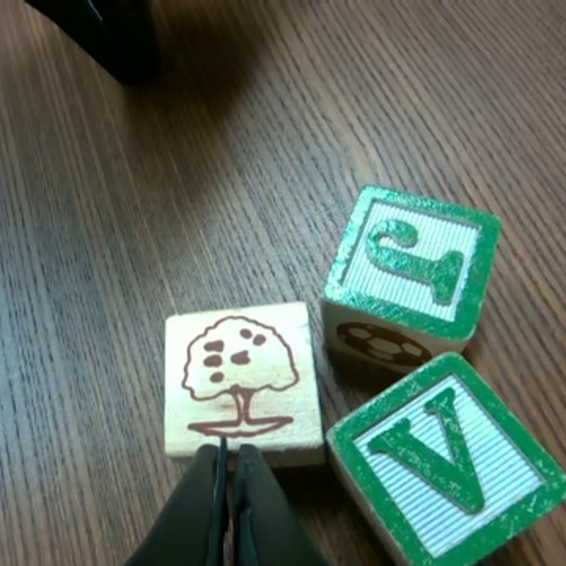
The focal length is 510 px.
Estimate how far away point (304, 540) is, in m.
0.06
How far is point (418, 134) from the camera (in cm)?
15.1
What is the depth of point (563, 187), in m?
0.14
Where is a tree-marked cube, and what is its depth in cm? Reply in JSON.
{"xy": [238, 382], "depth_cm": 9.9}
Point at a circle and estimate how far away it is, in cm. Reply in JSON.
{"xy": [376, 340], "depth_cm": 11.1}
